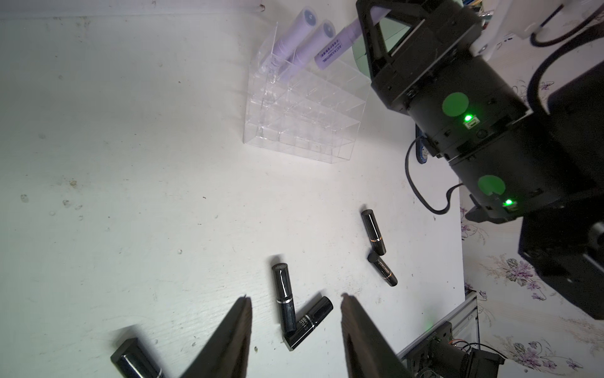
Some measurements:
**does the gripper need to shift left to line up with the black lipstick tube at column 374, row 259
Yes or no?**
no

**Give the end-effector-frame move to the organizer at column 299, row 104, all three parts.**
right 0.1 inches, then up 1.9 inches, then forward 10.0 inches

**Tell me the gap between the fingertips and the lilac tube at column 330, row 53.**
8.9 inches

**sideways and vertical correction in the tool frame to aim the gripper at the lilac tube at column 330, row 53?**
right 1.3 inches, then up 4.1 inches

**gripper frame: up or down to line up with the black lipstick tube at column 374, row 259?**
down

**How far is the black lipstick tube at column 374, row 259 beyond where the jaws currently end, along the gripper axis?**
8.3 inches

